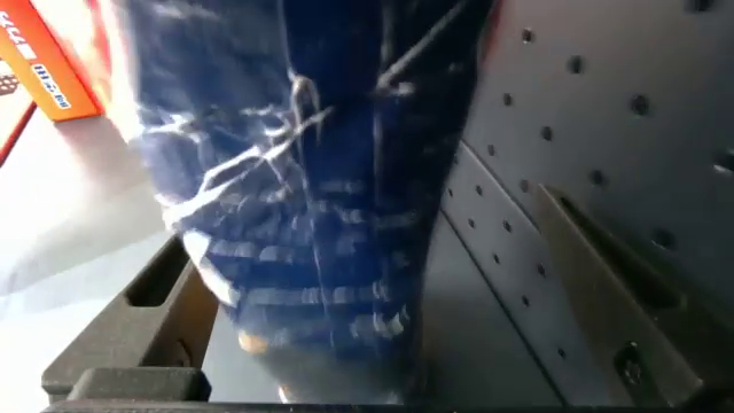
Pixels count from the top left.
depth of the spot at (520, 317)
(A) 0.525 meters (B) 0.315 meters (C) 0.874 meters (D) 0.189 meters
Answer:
D
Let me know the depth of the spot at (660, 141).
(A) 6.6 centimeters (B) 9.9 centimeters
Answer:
B
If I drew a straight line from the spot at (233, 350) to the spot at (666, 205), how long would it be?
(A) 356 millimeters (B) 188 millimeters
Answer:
B
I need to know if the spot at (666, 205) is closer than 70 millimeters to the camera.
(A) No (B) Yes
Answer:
A
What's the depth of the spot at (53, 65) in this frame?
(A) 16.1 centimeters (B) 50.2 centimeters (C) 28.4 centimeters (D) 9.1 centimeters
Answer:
C
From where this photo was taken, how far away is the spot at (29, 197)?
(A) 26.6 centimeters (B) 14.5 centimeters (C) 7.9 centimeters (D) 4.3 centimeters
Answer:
A
